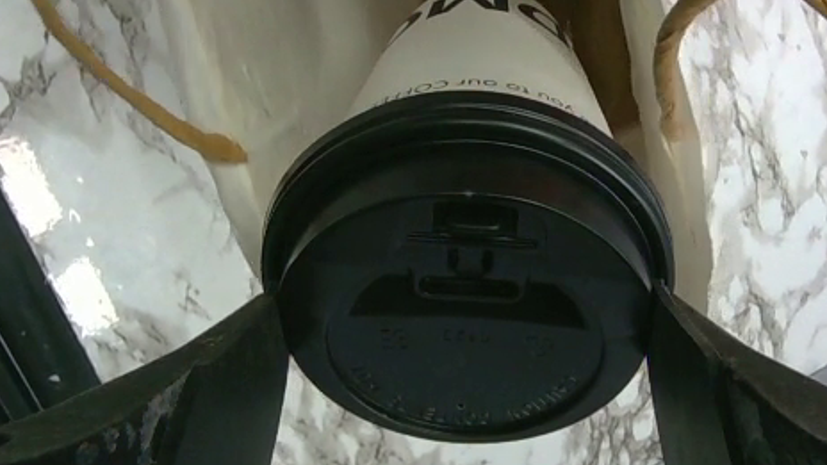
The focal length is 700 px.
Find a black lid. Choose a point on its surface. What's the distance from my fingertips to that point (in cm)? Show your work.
Where the fingertips would meet: at (469, 303), depth ≈ 14.9 cm
Black lid: at (467, 250), depth ≈ 12.9 cm
Ahead = object depth − fingertip depth = 12.9 − 14.9 = -2.0 cm
Right of the fingertips ≈ 0.0 cm
Down from the fingertips ≈ -1.2 cm
Distance = √(ahead² + right² + down²) = √((-2.0)² + 0.0² + (-1.2)²) = 2.3 cm
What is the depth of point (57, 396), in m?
0.39
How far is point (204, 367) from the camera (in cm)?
9.9
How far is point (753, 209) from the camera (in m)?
0.58
